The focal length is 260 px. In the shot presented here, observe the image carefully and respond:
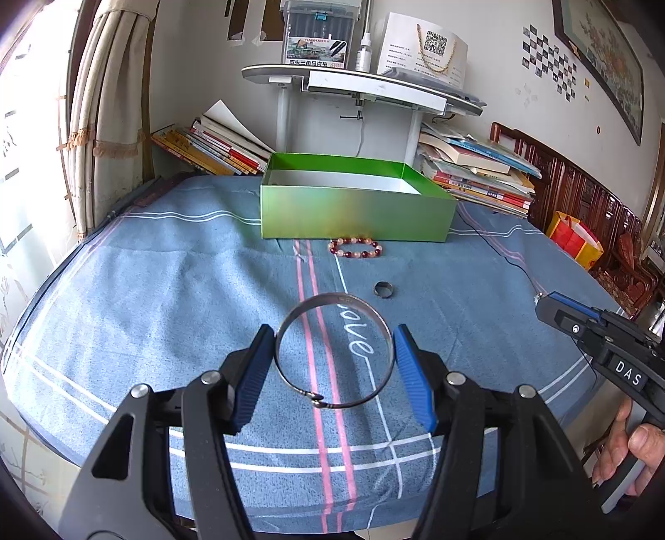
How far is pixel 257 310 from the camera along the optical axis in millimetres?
219

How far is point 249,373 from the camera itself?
0.259 ft

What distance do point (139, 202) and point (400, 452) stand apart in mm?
548

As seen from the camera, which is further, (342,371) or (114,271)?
(114,271)

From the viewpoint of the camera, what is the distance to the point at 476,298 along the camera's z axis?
10.59 inches

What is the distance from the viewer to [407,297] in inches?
10.23

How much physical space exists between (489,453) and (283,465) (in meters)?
0.145

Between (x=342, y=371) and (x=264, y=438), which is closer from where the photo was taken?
(x=264, y=438)

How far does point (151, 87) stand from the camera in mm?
343

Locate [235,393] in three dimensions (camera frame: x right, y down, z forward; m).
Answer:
(-0.030, 0.040, 0.067)

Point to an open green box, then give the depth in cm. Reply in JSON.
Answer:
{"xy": [353, 218], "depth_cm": 32.4}

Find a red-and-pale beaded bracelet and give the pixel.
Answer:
[356, 247]

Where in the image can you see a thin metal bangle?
(333, 305)

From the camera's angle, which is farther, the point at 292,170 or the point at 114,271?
the point at 292,170

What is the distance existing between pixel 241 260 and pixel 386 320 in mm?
164

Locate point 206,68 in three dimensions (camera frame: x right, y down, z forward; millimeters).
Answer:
(-332, -516, 463)

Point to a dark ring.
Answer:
(383, 289)

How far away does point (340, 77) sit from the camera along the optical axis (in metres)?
0.326

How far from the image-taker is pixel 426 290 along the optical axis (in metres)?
0.271

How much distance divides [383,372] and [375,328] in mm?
46

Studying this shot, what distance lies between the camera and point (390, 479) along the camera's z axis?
113 millimetres

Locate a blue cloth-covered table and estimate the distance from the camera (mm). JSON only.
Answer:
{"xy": [125, 291], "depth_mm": 209}
